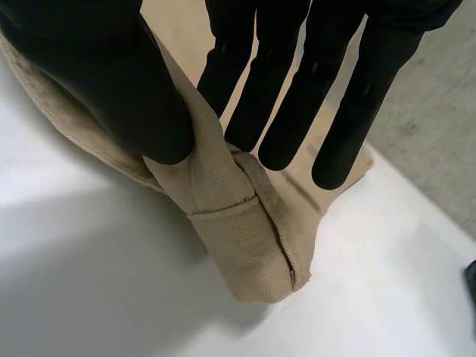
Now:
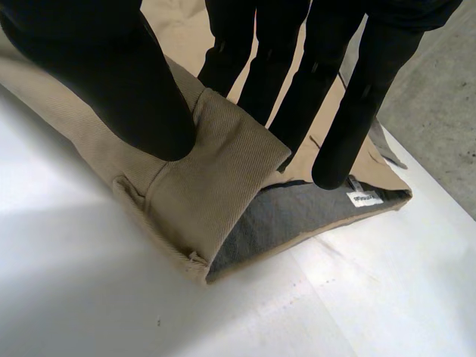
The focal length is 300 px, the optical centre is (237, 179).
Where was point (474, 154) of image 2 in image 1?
[413, 125]
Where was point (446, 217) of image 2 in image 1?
[396, 193]
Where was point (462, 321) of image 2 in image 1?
[426, 307]
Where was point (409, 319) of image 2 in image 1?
[377, 323]
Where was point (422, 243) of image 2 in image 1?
[379, 228]
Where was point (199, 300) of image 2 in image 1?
out of view
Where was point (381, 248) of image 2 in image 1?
[339, 244]
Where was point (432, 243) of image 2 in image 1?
[388, 225]
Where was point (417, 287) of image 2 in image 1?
[380, 281]
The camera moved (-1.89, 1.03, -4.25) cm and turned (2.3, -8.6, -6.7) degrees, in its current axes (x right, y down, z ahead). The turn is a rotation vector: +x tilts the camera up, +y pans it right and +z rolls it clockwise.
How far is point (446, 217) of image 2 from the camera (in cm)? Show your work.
Same point in image 1: (396, 193)
Lens distortion: small
Without the rotation = (396, 193) rotated by (-2.3, 8.6, 6.7) degrees = (456, 230)
Shift in y = 230 - 217 = 13 px
Pixels from centre = 230 - 179 = 51 px
Depth = (focal length * move down - pixels from centre * move ahead) / shift = (300 * 1.03 - 51 * (-4.25)) / 13 = (309 - (-216.75)) / 13 = 525.75 / 13 = 40.4 cm
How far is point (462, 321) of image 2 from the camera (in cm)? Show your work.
Same point in image 1: (426, 307)
Lens distortion: small
Without the rotation = (426, 307) rotated by (-2.3, 8.6, 6.7) degrees = (481, 364)
Shift in y = 364 - 321 = 43 px
Pixels from centre = 364 - 179 = 185 px
Depth = (focal length * move down - pixels from centre * move ahead) / shift = (300 * 1.03 - 185 * (-4.25)) / 43 = (309 - (-786.25)) / 43 = 1095.25 / 43 = 25.5 cm
